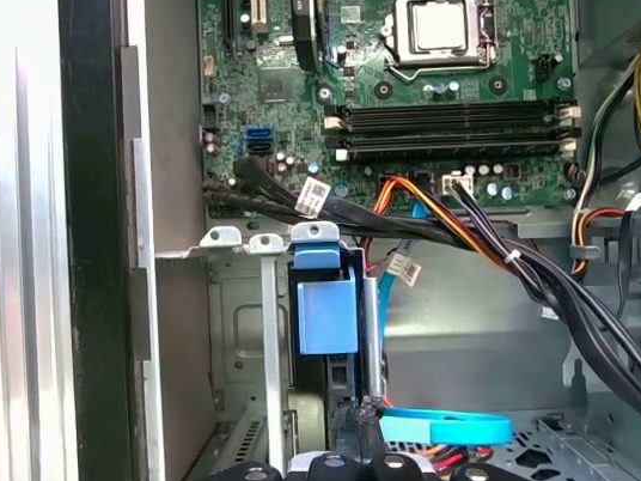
**I'd like to know the distance between the point at [309, 416] and the point at [122, 64].
[A] 142 mm
[B] 441 mm
[C] 250 mm
[D] 775 mm**
A

**how far is the point at [586, 370] from the point at [269, 405] in real life
[A] 359 mm
[B] 193 mm**
B

**Would you say the point at [505, 212] or the point at [140, 48] is farther from the camera?
[A] the point at [505, 212]
[B] the point at [140, 48]**
A

